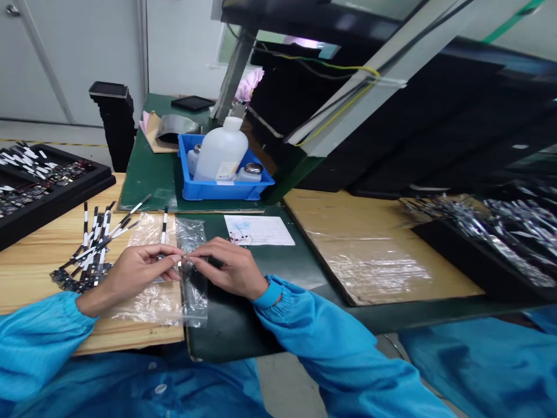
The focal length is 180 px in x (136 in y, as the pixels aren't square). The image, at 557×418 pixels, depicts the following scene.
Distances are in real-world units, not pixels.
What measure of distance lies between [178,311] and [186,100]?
1.20m

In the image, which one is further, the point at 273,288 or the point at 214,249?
the point at 273,288

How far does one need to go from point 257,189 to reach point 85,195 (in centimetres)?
40.7

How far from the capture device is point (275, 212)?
533mm

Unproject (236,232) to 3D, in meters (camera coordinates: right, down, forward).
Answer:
(-0.087, 0.072, 0.420)

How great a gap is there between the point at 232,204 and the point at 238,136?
7.89 inches

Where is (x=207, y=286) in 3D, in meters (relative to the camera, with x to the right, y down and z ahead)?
(-0.109, 0.173, 0.295)

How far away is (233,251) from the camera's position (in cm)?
26.4

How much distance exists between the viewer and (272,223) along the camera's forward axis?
19.66 inches

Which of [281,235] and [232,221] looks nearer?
[232,221]

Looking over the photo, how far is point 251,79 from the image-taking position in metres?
1.22

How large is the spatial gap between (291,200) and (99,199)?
1.658 ft

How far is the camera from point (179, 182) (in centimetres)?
43.6

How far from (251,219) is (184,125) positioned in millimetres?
571

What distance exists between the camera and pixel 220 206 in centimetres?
43.3

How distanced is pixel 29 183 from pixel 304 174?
1.854 feet

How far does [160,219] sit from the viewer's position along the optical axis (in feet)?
1.12

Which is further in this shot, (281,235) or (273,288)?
(281,235)

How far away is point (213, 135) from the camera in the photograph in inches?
13.33

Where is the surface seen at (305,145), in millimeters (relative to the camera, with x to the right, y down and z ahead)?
(48, -158, 397)

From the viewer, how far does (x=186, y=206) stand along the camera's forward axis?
391 millimetres
